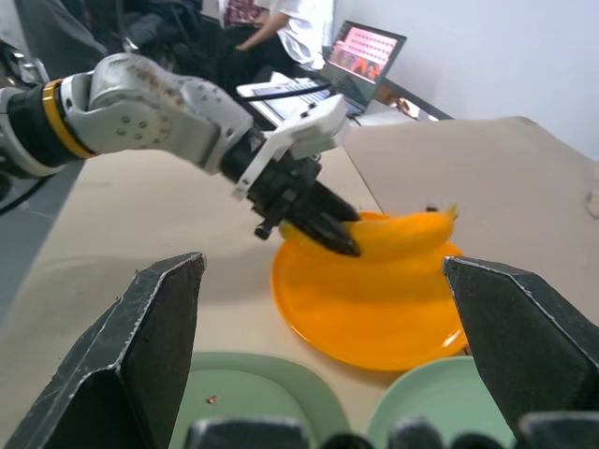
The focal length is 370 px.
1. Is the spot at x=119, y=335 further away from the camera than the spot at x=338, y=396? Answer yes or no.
No.
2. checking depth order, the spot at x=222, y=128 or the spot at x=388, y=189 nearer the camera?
The spot at x=222, y=128.
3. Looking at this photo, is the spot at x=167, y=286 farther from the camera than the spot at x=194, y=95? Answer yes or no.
No.
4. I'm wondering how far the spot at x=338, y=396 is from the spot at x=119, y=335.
24.8 cm.
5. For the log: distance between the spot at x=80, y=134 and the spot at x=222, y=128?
10.6 cm.
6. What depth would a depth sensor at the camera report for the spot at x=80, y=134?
27.7 cm.
